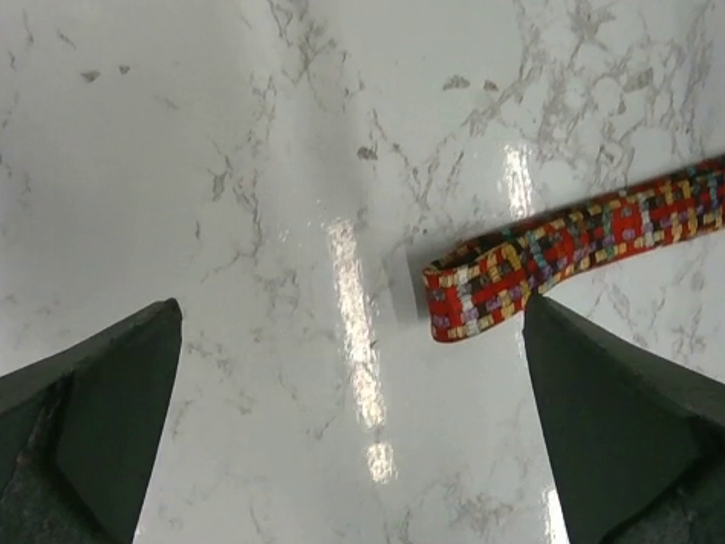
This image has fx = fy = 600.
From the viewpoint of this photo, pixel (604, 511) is 104 mm away.
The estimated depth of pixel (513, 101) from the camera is 316 mm.
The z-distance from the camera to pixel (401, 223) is 298 mm.
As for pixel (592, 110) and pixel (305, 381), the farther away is pixel (592, 110).
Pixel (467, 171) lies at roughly 310 mm from the camera.
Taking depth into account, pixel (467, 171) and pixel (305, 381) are 134 mm apart.
